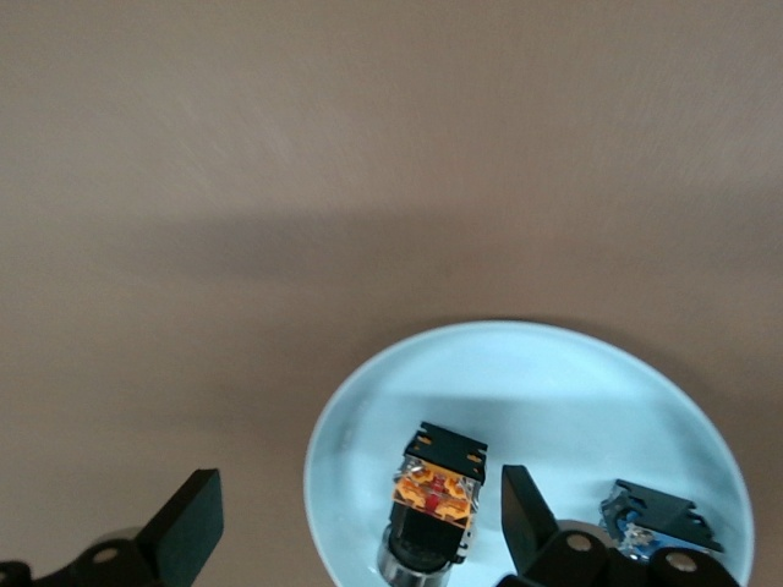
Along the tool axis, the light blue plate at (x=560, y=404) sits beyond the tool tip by 1.5 inches.
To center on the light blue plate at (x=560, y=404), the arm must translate right.
